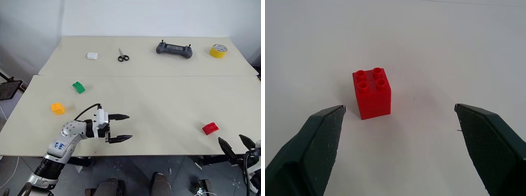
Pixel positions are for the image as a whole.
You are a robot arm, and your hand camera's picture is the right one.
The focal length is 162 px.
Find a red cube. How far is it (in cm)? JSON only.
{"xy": [372, 93], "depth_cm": 13.6}
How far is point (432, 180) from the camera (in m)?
0.12
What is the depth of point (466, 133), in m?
0.09
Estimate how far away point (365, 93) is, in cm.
13.6
